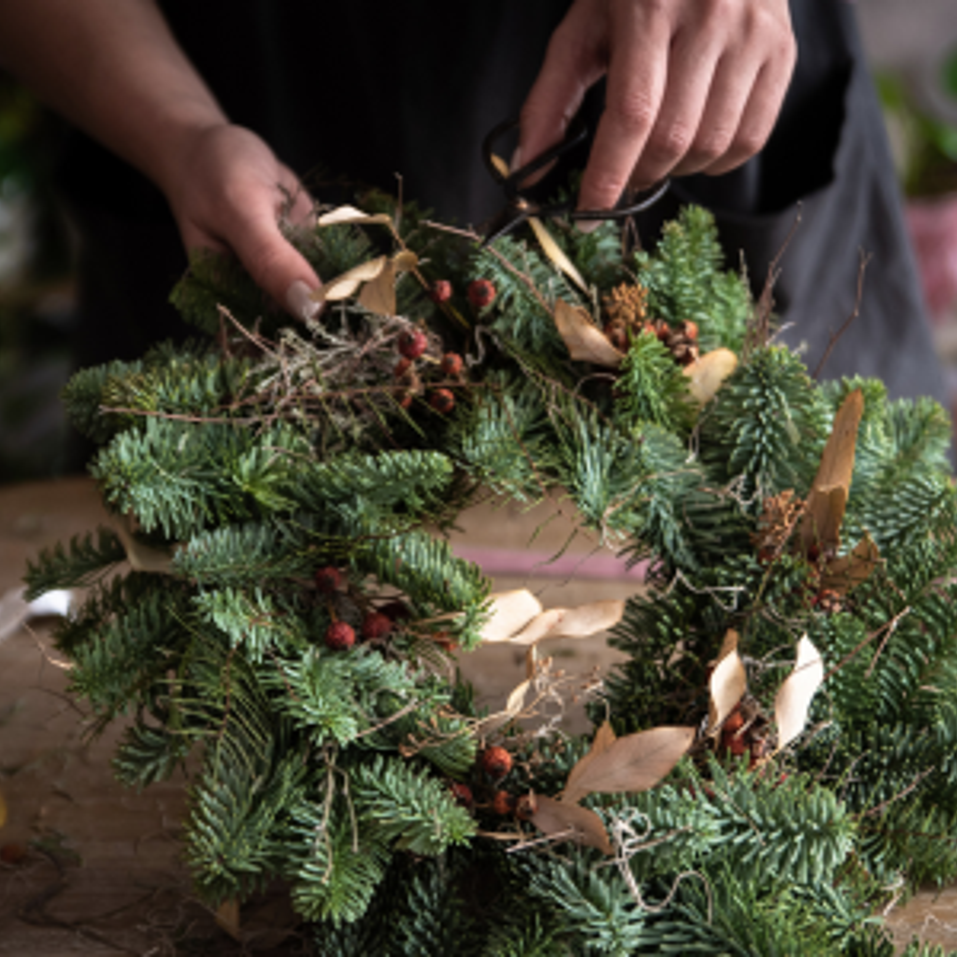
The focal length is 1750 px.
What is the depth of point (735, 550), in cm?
70.5
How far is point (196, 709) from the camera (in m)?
0.675
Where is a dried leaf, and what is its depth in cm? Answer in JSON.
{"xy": [834, 480], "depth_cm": 69.3}
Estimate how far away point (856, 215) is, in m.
1.000
